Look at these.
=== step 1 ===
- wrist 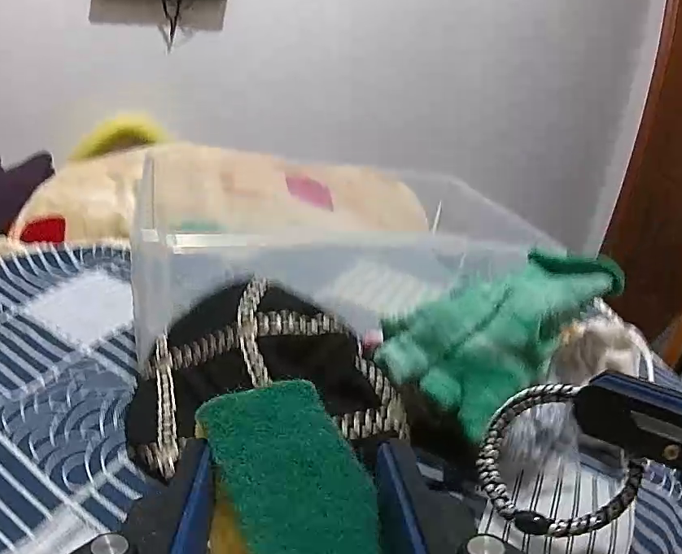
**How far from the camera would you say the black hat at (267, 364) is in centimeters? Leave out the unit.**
18.9

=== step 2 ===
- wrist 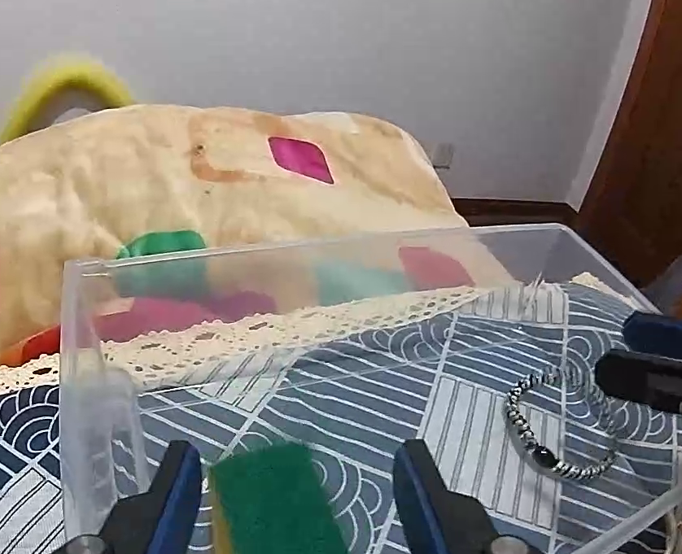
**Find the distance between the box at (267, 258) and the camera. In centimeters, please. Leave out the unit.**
20.3

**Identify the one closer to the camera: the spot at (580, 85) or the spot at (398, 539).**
spot at (398, 539)

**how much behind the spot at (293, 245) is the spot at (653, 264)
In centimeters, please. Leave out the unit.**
162.4

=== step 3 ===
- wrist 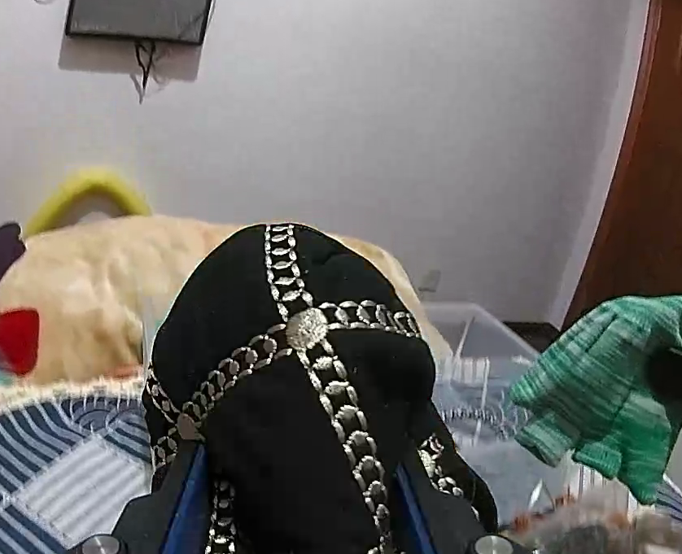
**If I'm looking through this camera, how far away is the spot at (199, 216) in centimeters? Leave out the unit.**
154.2

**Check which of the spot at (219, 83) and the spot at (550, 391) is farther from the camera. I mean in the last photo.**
spot at (219, 83)

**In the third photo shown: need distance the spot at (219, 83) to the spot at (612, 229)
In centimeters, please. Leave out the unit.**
181.2

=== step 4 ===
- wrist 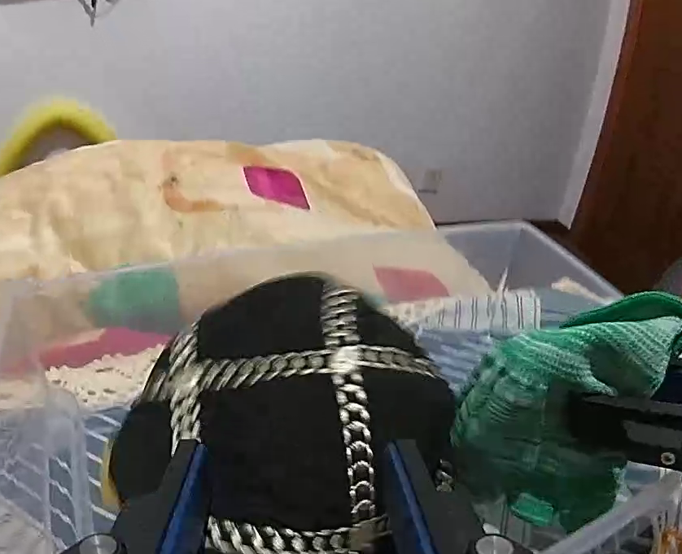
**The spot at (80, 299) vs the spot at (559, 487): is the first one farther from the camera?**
yes

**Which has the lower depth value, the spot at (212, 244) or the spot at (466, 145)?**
spot at (212, 244)

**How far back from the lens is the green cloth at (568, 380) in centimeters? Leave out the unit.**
13.7

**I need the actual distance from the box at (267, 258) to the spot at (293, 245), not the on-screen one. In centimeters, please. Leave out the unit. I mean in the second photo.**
1.2

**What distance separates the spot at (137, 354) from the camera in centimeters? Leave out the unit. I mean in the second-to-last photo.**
57.2

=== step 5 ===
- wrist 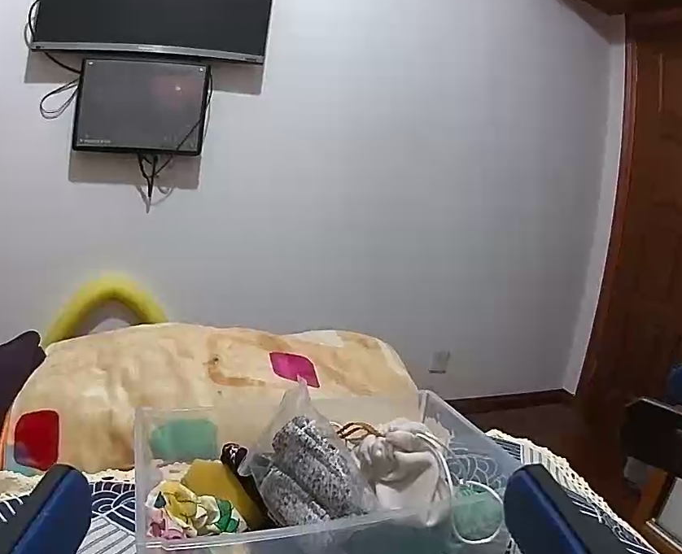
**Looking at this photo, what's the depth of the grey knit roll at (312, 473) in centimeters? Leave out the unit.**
26.8

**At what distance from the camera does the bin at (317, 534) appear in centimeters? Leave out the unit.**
23.7

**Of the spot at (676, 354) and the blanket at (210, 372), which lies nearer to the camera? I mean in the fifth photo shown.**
blanket at (210, 372)

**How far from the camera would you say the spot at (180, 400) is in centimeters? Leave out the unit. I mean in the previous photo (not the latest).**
13.2

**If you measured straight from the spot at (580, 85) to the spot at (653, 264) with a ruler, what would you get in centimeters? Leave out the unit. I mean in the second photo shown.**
81.9

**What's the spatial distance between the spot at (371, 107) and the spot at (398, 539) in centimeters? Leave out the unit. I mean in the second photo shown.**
157.9

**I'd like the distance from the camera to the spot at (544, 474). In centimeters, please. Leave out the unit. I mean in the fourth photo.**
14.6

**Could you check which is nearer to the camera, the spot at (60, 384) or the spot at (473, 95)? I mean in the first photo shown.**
spot at (60, 384)

